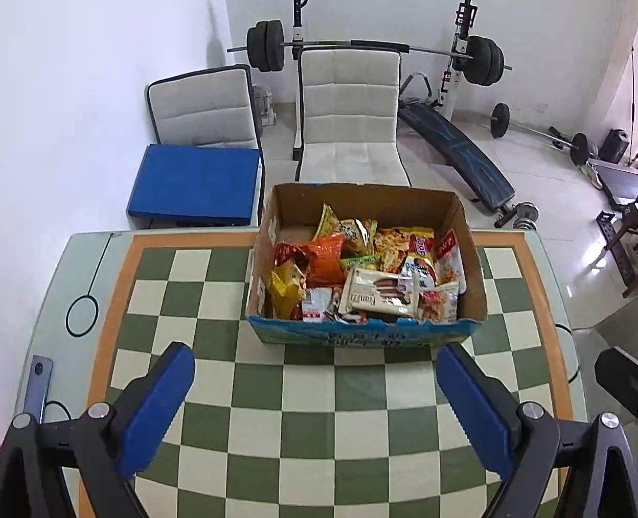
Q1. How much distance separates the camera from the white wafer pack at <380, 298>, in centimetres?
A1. 44.8 cm.

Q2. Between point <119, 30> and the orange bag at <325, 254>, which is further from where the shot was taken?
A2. Point <119, 30>.

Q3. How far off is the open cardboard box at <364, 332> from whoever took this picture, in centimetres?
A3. 40.8 cm.

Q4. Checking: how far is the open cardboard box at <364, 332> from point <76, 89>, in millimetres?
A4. 923 mm.

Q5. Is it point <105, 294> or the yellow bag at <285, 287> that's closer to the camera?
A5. The yellow bag at <285, 287>.

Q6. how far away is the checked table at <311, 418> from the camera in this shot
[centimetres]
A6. 41.7 cm.

